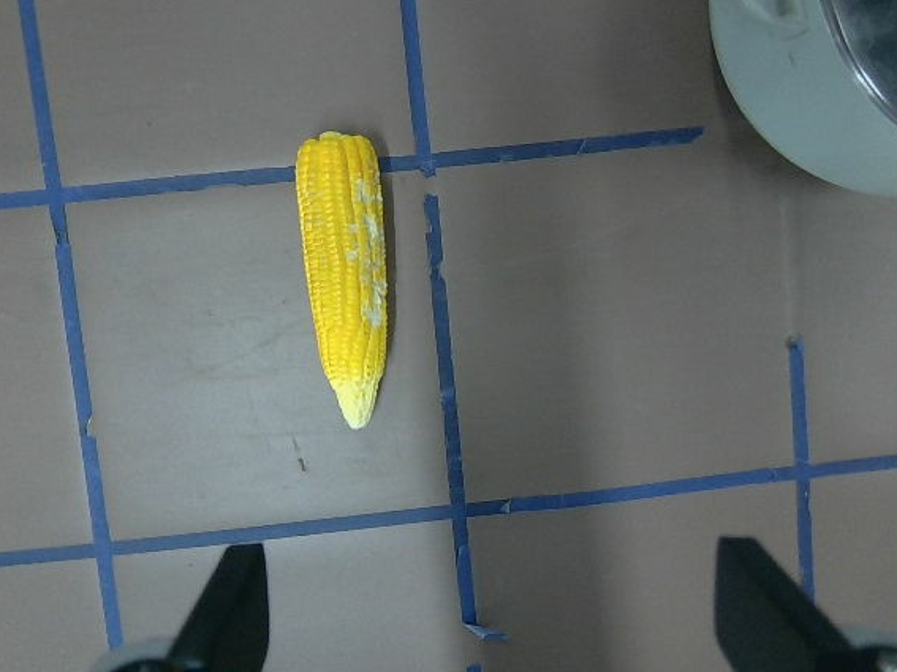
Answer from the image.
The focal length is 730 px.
the corn seen at (337, 165) span = 187mm
estimated width of the corn seen at (337, 165) = 49mm
the corn seen at (337, 165) camera distance = 439mm
